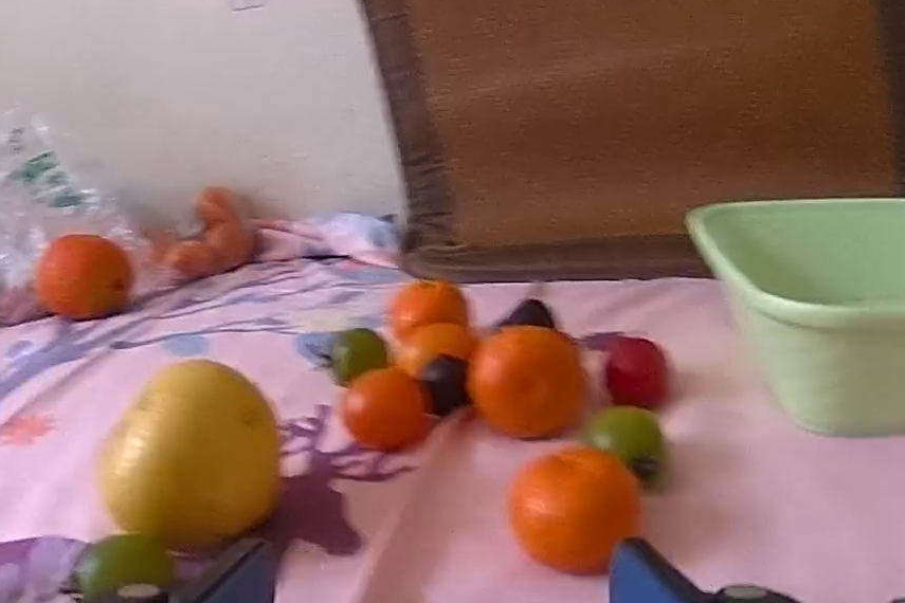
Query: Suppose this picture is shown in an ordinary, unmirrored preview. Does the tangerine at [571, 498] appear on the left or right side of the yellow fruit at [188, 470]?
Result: right
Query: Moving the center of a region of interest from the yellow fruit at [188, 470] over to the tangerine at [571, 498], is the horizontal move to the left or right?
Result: right
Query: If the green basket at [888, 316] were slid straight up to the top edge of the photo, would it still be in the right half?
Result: yes
